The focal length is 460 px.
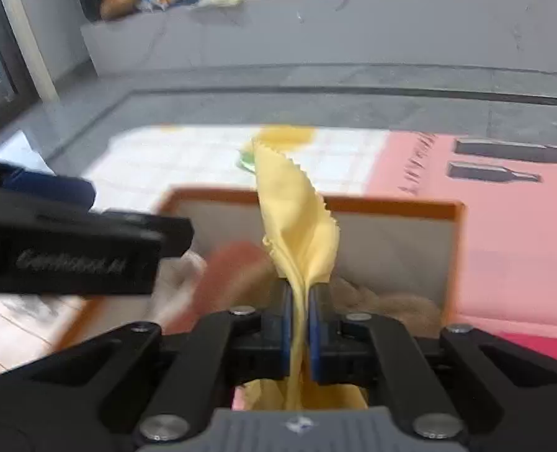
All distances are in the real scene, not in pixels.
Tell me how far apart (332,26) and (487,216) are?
4.607 ft

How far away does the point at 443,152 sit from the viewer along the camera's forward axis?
0.48 metres

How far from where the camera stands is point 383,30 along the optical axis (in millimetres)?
1531

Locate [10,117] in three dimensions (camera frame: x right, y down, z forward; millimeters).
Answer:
(-1453, -550, 2163)

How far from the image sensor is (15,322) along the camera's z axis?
1.425ft

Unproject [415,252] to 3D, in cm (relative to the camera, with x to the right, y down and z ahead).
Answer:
(9.0, 1.8, 29.9)

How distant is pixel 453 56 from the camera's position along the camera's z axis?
1.48m

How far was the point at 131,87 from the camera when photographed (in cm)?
203.3

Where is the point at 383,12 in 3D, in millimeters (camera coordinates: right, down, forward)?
(366, -746, 1483)

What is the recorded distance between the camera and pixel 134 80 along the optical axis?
209.9 centimetres

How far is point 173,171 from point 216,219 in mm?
262

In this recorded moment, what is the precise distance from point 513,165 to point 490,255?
13.1cm

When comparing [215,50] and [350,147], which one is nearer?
[350,147]

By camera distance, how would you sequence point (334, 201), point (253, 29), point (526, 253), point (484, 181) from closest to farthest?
point (334, 201), point (526, 253), point (484, 181), point (253, 29)

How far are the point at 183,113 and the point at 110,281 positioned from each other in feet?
5.36

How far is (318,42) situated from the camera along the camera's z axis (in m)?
1.67

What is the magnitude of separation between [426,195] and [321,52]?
140.9 centimetres

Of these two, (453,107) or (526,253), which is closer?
(526,253)

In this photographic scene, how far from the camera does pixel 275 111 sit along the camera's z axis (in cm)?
152.6

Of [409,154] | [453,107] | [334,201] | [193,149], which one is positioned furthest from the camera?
[453,107]

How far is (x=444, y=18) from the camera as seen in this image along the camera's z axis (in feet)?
4.59

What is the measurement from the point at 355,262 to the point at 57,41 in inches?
97.73
